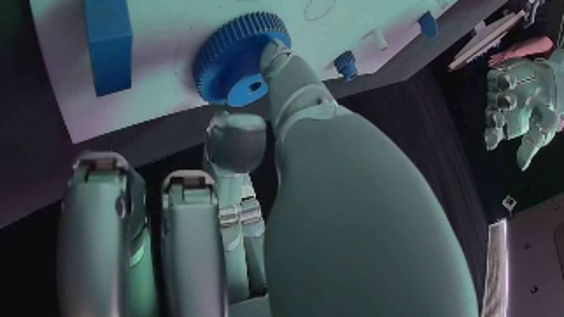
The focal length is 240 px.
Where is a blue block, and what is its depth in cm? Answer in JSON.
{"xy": [107, 13], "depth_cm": 4.9}
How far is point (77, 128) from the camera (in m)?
0.100
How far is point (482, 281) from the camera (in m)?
1.568
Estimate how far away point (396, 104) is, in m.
1.286
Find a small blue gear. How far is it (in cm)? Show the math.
Location: (226, 69)
Edges: (217, 102), (261, 13)
Size in the image = √((261 − 217)² + (102 − 13)²) = 99 px
True size ≈ 5.0 cm
Depth = focal length × true size / size in the image = 240 × 5.0 / 99 = 12.1 cm
